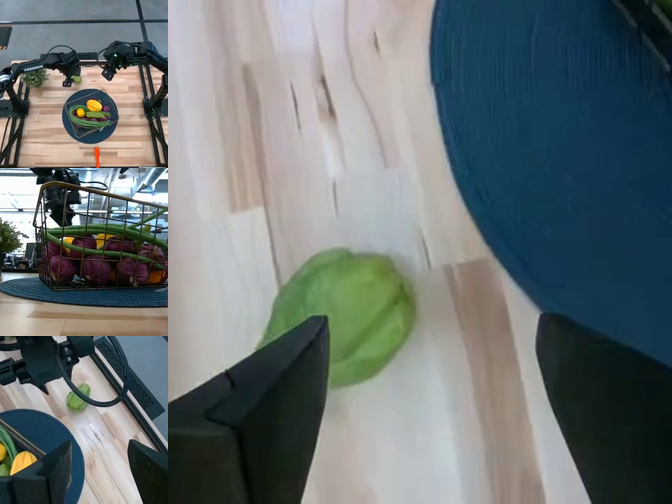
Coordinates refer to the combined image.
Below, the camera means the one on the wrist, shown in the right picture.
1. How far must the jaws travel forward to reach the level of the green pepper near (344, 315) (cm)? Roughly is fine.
9 cm
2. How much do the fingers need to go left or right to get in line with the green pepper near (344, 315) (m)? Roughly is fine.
0.03 m to the left
